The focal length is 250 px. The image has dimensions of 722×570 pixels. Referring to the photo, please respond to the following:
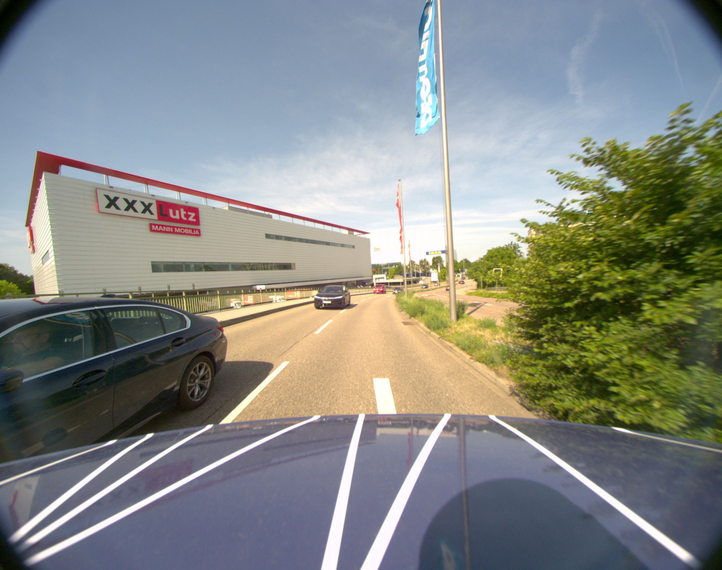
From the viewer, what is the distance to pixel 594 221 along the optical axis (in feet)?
7.53

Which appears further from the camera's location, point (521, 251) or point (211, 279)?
point (211, 279)

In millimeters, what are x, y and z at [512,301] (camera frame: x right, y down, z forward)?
(1821, 167, 3083)

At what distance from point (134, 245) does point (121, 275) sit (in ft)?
21.7

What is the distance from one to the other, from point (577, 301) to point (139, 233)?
7091cm

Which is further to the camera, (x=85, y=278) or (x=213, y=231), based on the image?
(x=213, y=231)

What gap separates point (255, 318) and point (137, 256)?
5894cm

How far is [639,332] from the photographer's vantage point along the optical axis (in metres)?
2.27

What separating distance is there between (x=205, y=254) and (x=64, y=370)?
241 feet

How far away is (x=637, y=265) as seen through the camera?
1.97 metres

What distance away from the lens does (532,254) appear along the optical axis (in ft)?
8.82

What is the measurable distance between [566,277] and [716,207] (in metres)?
0.99

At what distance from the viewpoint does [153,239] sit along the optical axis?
180 ft

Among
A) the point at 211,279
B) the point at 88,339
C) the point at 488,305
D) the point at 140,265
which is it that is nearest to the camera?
the point at 88,339

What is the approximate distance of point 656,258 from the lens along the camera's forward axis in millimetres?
1845

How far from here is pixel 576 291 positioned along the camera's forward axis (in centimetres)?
213

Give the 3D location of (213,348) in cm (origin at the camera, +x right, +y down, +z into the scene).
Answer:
(-214, 86, 364)

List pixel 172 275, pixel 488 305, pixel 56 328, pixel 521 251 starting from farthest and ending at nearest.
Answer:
pixel 172 275 > pixel 488 305 > pixel 521 251 > pixel 56 328

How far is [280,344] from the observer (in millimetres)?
7131

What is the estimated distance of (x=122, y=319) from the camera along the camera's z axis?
8.47 ft

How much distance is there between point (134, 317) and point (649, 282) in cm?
474

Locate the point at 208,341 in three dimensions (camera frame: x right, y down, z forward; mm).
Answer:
(-2201, 767, 3629)
